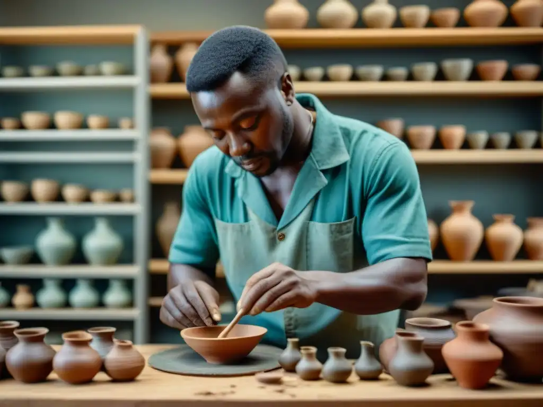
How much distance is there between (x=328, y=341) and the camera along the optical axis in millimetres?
2092

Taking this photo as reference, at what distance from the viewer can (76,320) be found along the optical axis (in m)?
4.78

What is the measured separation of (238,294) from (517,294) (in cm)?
262

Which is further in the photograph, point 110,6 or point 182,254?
point 110,6

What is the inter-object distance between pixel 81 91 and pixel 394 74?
8.19 ft

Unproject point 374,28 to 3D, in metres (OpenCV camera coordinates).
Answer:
(0.78, -1.33, 4.45)

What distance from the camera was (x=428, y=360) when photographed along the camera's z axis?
59.0 inches

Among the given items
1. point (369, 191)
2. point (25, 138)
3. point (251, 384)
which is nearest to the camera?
point (251, 384)

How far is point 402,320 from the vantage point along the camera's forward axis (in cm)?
403

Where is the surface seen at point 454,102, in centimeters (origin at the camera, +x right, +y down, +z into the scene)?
(150, -83, 479)

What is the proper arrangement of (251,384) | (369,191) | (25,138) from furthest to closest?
(25,138) → (369,191) → (251,384)

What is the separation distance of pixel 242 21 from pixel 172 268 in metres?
3.12

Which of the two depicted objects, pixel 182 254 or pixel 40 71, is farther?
pixel 40 71

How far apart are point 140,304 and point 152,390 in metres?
2.86

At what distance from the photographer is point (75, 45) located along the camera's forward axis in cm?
482

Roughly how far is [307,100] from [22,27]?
136 inches

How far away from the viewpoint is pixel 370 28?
4.47 meters

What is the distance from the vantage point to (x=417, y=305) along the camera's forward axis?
185 centimetres

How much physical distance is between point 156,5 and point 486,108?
9.35 feet

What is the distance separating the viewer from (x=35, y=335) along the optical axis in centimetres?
158

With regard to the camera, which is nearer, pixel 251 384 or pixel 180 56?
pixel 251 384

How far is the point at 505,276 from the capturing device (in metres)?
4.76

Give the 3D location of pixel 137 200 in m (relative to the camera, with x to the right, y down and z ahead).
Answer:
(-0.99, -0.03, 4.30)
